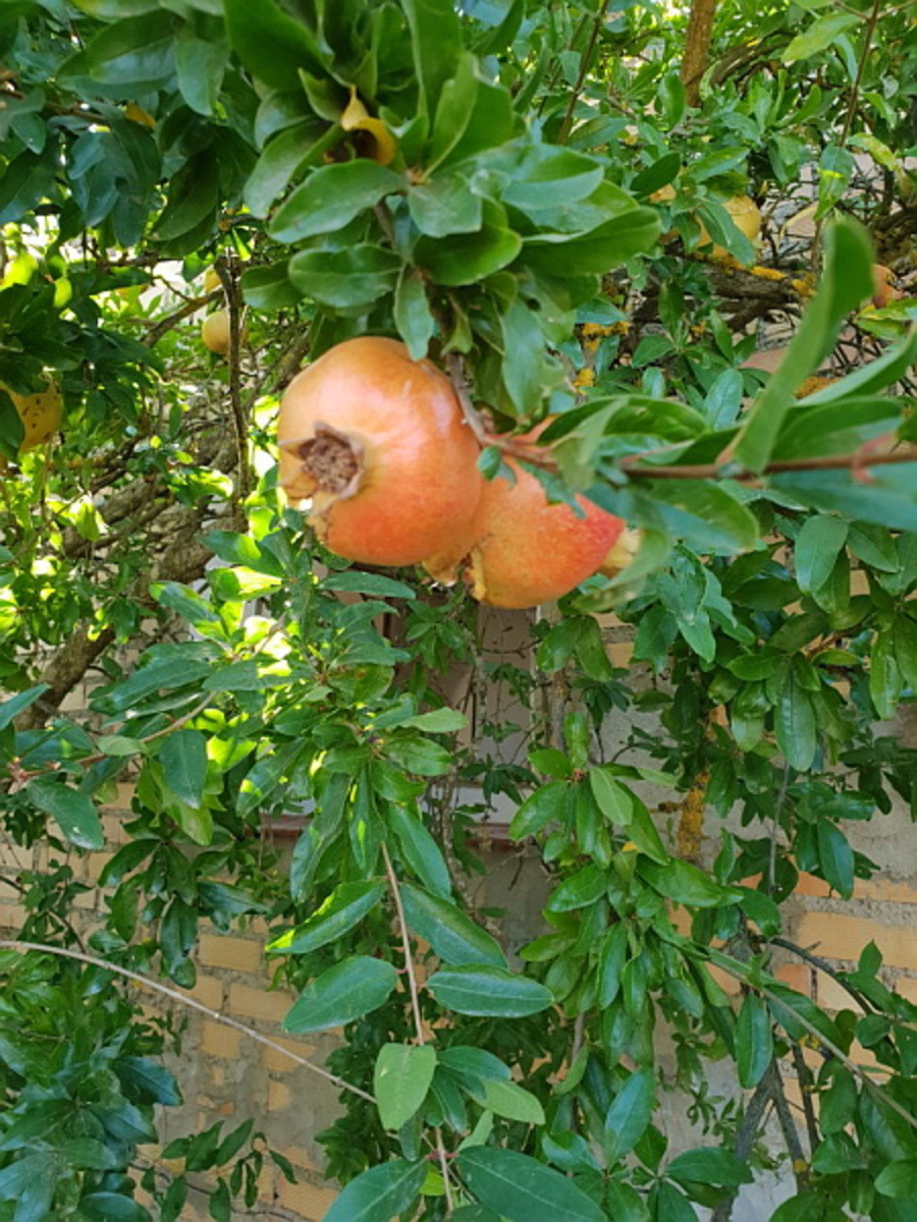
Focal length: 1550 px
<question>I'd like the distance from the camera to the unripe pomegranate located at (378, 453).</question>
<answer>48.4 centimeters.</answer>
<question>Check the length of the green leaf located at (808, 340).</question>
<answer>6.5 centimeters.</answer>
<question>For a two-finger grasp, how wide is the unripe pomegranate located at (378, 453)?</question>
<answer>7.3 centimeters.</answer>
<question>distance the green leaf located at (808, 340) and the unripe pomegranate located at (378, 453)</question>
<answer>15.2 centimeters.</answer>
